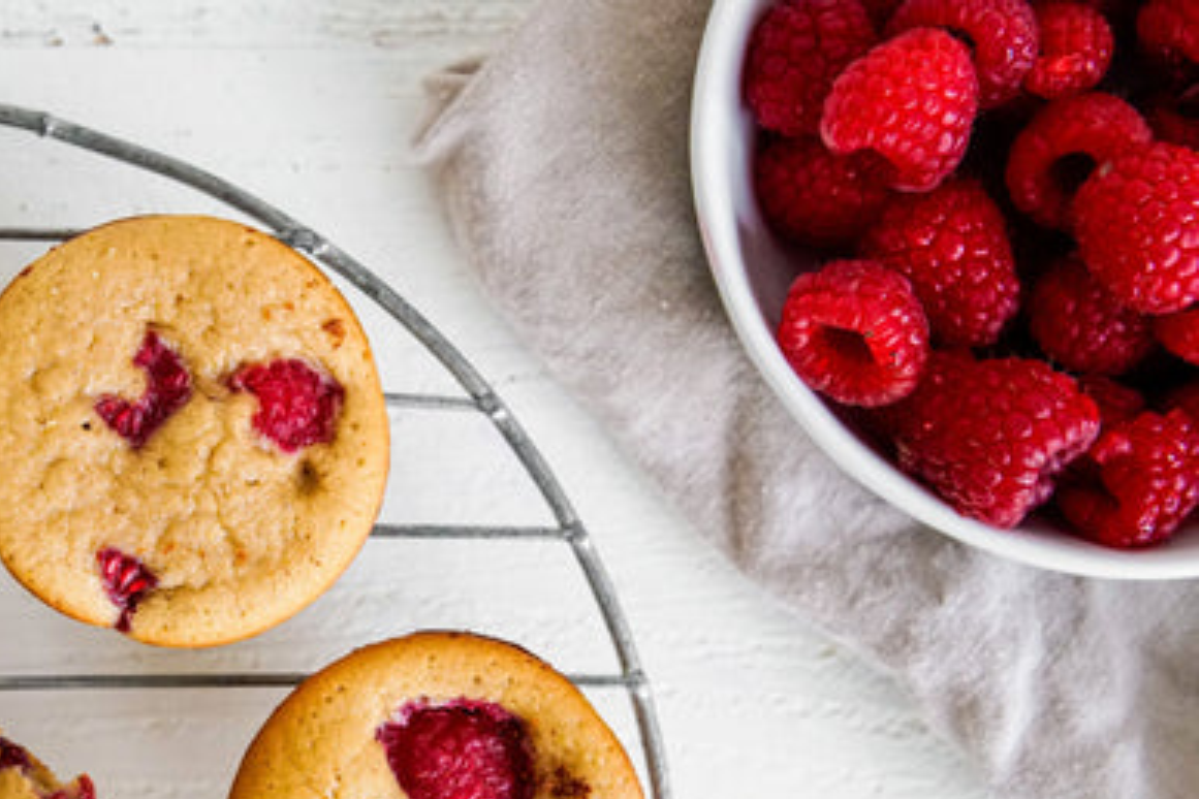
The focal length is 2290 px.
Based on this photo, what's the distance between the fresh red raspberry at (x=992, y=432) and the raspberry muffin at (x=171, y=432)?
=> 12.3cm
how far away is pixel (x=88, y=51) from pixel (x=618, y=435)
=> 11.0cm
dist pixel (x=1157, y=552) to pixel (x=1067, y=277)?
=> 4.4cm
